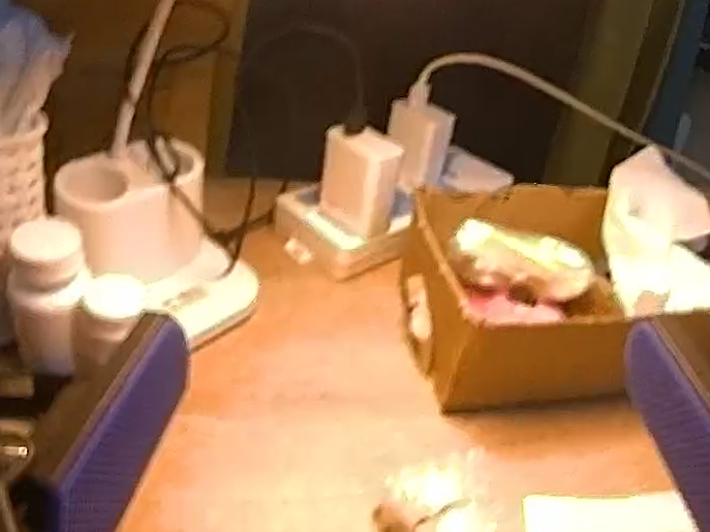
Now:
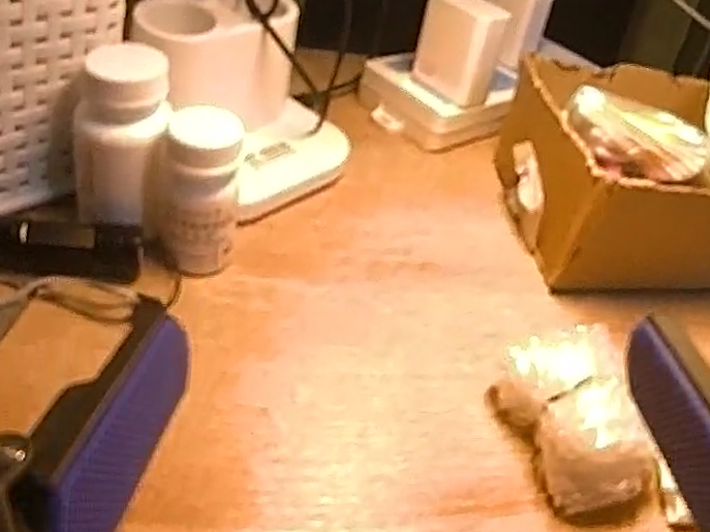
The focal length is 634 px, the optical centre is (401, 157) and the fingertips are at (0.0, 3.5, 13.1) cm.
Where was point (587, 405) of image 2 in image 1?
[447, 528]
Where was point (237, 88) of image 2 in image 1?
[151, 241]
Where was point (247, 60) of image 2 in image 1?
[158, 218]
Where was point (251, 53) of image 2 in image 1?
[160, 211]
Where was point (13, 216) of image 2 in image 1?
out of view
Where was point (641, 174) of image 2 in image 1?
[528, 297]
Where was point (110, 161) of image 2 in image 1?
[40, 325]
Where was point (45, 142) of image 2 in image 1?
out of view
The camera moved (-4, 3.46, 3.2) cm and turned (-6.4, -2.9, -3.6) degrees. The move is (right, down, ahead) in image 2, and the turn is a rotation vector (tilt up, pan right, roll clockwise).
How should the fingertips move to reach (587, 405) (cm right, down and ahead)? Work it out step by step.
In image 1: (447, 528)
Lens distortion: too large to triangulate
Depth by eye ≈ 18.6 cm
Right of the camera ≈ 6.0 cm
Down from the camera ≈ 8.0 cm
From the fingertips = (right, down, depth) - fingertips = (6.0, 8.0, 18.6) - (0.0, 3.5, 13.1) = (6.0, 4.5, 5.5) cm
Between the fingers? no
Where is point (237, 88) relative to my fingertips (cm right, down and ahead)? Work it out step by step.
In image 1: (151, 241)
Lens distortion: too large to triangulate
Depth by eye ≈ 29.5 cm
Right of the camera ≈ -7.9 cm
Down from the camera ≈ -3.3 cm
From the fingertips = (right, down, depth) - fingertips = (-7.9, -3.3, 29.5) - (0.0, 3.5, 13.1) = (-7.9, -6.8, 16.4) cm
Between the fingers? no
